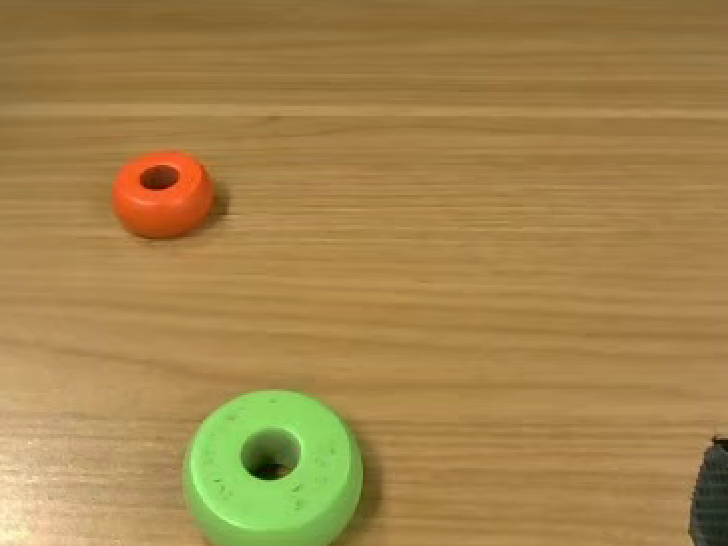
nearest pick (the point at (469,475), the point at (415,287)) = point at (469,475)
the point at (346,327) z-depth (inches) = 12
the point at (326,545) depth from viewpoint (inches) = 9
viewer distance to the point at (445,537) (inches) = 9
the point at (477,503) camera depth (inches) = 10
